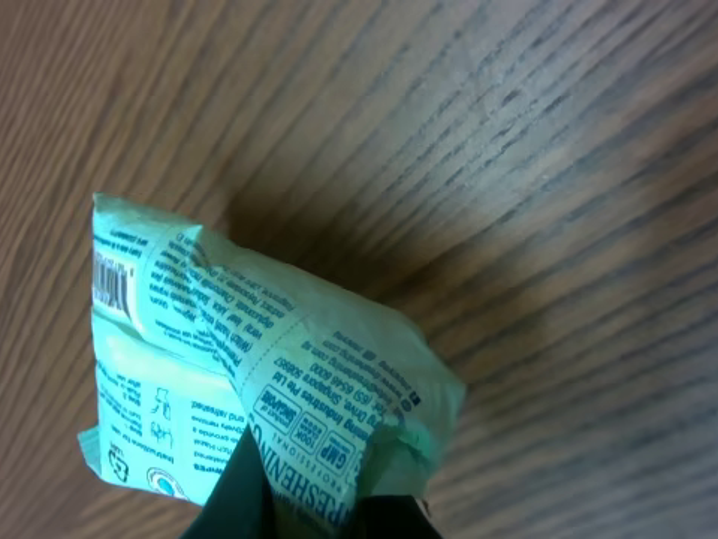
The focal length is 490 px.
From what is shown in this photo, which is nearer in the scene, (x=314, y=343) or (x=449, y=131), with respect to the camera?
(x=314, y=343)

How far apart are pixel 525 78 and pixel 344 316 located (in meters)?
0.08

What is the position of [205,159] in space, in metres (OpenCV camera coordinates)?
(-0.053, -0.038, 0.164)

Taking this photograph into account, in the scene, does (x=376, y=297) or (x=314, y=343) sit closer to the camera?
(x=314, y=343)

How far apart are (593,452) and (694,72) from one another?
0.10 metres

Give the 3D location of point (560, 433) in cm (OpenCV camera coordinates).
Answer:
(5.5, 4.5, 13.7)

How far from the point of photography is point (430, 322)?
145mm

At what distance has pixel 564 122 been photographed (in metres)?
0.12

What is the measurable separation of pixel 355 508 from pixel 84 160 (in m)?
0.18

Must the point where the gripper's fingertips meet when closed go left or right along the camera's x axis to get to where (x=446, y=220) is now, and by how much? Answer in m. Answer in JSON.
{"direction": "right", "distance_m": 0.030}

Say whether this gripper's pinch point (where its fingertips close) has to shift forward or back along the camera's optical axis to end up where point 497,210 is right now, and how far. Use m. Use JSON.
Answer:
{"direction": "forward", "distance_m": 0.035}

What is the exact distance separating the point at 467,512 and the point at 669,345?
78 millimetres

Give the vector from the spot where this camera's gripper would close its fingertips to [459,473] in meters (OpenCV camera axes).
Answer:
(0.037, 0.029, 0.058)

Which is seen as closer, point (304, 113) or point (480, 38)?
point (480, 38)

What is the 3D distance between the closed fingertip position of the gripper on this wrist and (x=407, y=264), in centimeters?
6.4

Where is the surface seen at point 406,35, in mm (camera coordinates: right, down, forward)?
(12, -62, 129)

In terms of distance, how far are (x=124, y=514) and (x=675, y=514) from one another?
0.23m

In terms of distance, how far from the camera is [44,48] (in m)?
0.18

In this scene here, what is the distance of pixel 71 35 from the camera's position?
177 millimetres

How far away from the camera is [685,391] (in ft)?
0.40

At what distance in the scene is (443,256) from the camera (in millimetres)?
139

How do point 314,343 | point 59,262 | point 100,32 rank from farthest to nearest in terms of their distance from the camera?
point 59,262 → point 100,32 → point 314,343

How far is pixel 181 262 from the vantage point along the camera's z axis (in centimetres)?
9.9

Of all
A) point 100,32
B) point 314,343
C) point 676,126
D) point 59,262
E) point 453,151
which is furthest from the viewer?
point 59,262

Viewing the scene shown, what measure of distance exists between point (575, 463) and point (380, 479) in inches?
3.61

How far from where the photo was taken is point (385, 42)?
0.430 feet

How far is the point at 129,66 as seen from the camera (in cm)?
16.8
